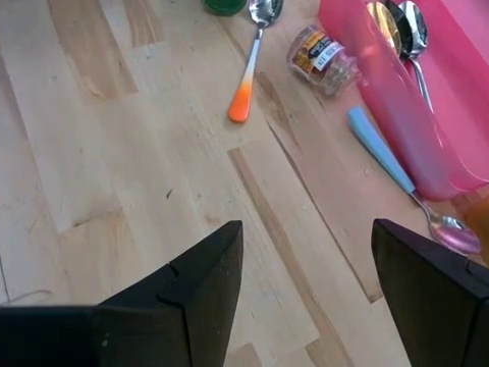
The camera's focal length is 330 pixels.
Give the depth of the orange-handled spoon located at [263, 16] relative to the camera. (in cm) Roughly is fine.
33 cm
What does the arm have to do, in the gripper's frame, to bring its fingertips to the small jar located at [320, 60] (cm)? Roughly is fine.
2 cm to the right, 5 cm up, 20 cm forward
Quick one: lateral offset from the jaws to the orange-handled spoon located at [263, 16] (cm)? Roughly is fine.
3 cm to the left
Teleop check: in the wrist view, should I jog up or down to line up with the orange-handled spoon located at [263, 16], and how far (cm)? Roughly is fine.
9 cm up
